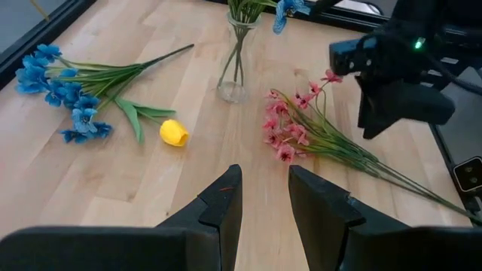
Should a gripper that must stay clear of the blue bloom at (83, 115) avoid moving right from the yellow flower at (173, 132), as seen by the camera?
No.
To pass between the yellow flower at (173, 132) and the blue bloom without going around either, which side of the yellow flower at (173, 132) should the fingers skim past, left or right?
Left.
